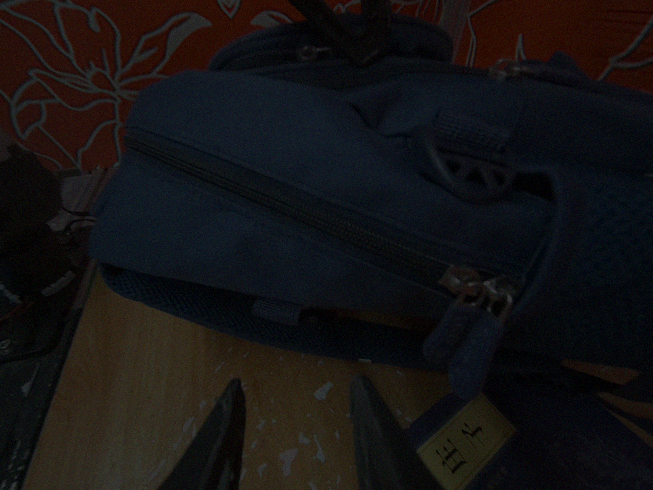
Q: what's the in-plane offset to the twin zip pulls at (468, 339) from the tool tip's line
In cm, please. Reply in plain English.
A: In its own frame, the gripper should go toward the twin zip pulls at (468, 339) by 6.3 centimetres to the right and 0.7 centimetres up.
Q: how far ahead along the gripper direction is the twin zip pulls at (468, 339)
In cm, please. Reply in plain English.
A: Projected onto the approach axis, the distance from the fingertips to the twin zip pulls at (468, 339) comes to 1.3 centimetres.
